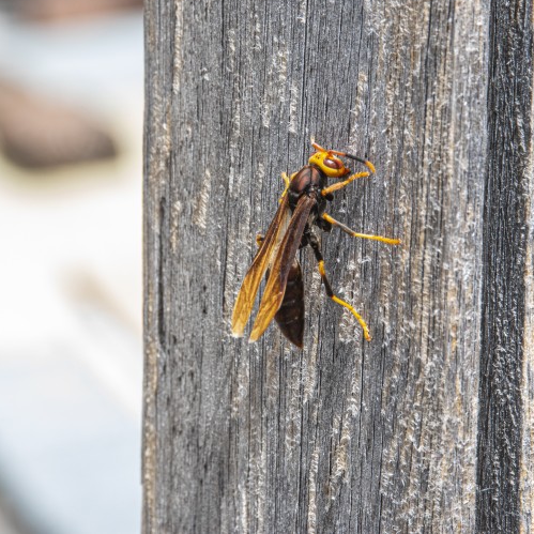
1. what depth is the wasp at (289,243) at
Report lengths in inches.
7.1 inches
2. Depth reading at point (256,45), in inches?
6.6 inches
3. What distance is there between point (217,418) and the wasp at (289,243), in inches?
0.9 inches
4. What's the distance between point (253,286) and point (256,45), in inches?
1.1 inches
